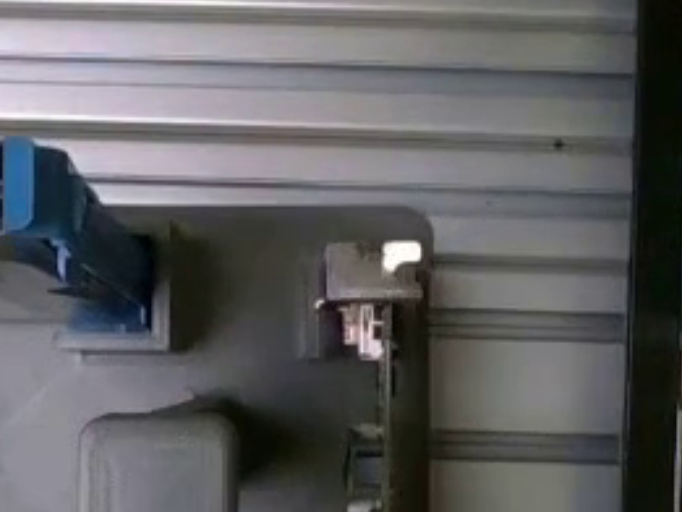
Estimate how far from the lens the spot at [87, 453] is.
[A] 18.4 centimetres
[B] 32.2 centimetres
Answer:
A
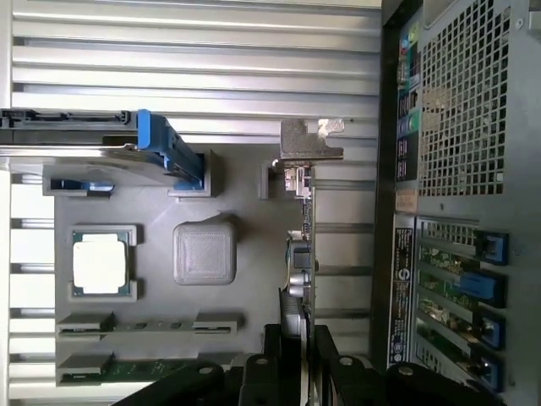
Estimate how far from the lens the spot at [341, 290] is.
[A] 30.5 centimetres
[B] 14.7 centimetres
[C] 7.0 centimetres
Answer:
A
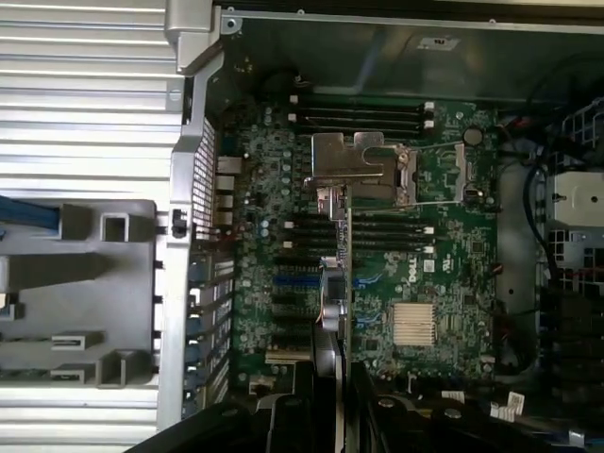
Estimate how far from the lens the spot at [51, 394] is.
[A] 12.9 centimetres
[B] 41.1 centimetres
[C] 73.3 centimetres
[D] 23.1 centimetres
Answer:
B
